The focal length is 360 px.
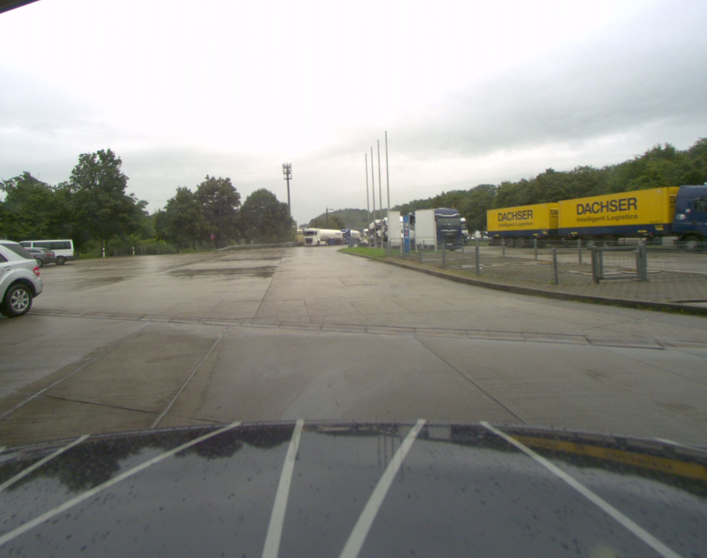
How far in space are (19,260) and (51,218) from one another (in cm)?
3875

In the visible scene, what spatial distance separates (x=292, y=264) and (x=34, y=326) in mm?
15034

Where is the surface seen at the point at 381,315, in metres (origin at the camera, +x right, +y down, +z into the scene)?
(0.52, 0.74, 7.62)

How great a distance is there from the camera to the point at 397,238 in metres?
24.9

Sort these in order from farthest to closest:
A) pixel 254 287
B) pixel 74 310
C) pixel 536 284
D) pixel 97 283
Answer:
pixel 97 283, pixel 254 287, pixel 536 284, pixel 74 310

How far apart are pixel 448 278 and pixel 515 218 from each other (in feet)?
88.9

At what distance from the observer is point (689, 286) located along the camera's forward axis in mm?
9833

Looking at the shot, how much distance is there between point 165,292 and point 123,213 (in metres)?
37.7

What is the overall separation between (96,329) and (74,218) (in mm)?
40968

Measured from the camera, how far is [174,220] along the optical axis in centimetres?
4998

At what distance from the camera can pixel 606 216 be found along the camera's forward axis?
28.1 m

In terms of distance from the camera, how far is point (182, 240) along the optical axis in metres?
52.1

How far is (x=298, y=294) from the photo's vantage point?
10445 millimetres

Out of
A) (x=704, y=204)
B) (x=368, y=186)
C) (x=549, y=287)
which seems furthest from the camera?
(x=368, y=186)

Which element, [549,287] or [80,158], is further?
[80,158]

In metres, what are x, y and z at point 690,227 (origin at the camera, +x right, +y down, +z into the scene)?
(19.01, -3.10, 23.47)

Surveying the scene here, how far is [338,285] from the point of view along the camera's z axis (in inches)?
486

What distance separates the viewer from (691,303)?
26.3 ft

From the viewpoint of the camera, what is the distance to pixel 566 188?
51.4 m

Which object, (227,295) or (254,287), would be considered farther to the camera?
(254,287)

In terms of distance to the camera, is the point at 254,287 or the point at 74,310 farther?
the point at 254,287

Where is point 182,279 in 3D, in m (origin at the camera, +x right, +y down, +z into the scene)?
(-7.35, 0.07, 14.47)

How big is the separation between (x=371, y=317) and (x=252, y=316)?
8.16ft
